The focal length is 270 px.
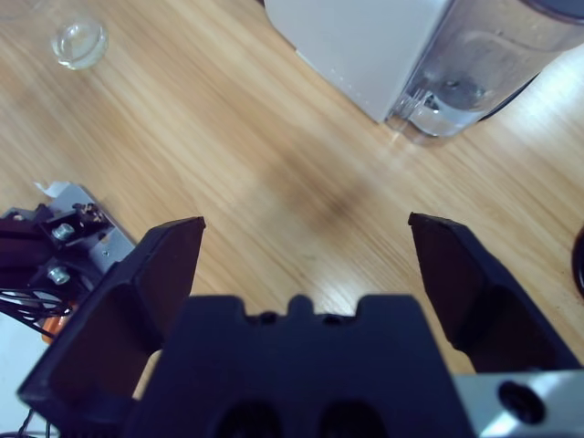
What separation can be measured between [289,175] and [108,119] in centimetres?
21.1

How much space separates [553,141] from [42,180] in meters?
0.553

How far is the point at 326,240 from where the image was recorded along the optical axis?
278 mm

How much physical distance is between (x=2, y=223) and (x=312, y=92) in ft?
1.006

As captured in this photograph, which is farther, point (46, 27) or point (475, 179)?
point (46, 27)

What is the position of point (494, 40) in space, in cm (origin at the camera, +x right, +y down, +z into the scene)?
(11.0, -10.8, 14.9)

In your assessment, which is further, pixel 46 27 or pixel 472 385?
pixel 46 27

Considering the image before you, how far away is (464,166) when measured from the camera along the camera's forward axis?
28.0 cm

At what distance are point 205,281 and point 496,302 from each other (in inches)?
10.05

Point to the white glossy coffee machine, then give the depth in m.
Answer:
(356,46), 0.223 m

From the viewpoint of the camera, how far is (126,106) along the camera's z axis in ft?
0.975

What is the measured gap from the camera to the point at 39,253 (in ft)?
0.765

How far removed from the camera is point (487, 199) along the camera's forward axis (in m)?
0.277

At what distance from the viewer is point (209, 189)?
286mm

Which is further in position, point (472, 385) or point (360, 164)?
point (360, 164)

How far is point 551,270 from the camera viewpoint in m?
0.269

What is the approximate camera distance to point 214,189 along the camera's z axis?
0.285 m

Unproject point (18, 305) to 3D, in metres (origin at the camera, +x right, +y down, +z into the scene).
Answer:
(-0.249, 0.065, 0.232)
